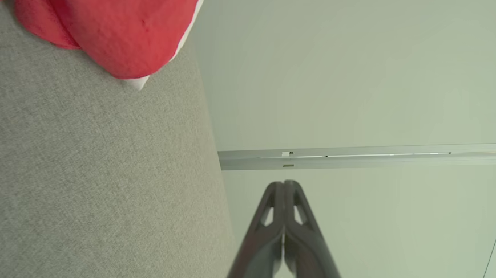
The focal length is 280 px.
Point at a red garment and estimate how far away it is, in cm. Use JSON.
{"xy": [115, 17], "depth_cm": 16.2}
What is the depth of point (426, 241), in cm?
102.7
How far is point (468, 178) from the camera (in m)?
0.885
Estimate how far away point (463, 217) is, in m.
0.963
